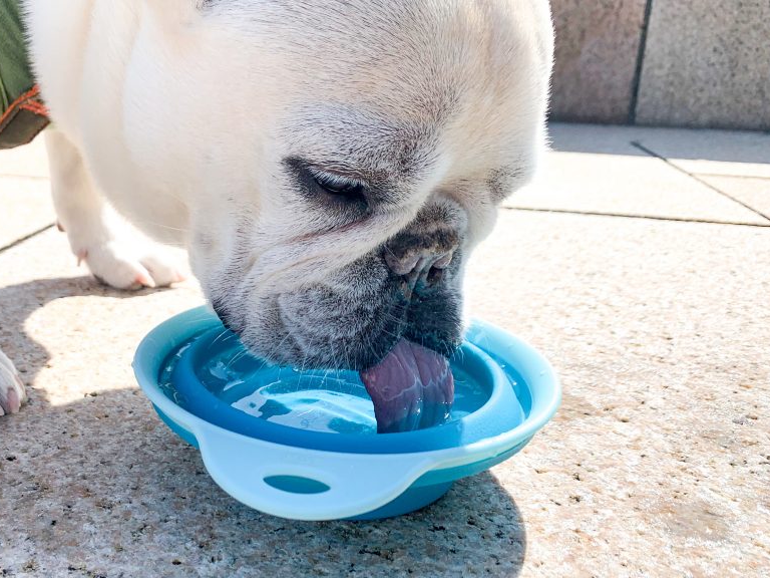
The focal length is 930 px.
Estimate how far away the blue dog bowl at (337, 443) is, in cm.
36.7
